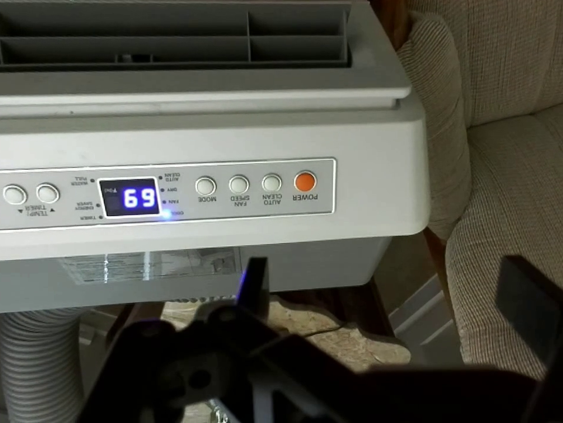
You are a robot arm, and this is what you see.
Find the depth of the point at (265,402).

9.7 centimeters

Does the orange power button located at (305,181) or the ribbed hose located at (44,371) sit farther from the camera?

the ribbed hose

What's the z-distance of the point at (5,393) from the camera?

80.2 centimeters

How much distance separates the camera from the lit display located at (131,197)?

33.3 centimeters

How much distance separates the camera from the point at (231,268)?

42.3 centimeters

